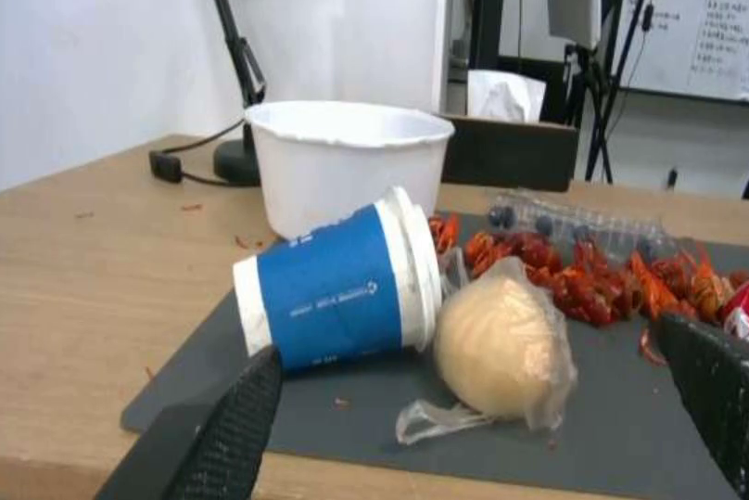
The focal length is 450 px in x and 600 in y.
[request] The blue cup — real length in m?
[reply] 0.125 m.
[request] i need the depth for the blue cup
[m]
[reply] 0.282 m.
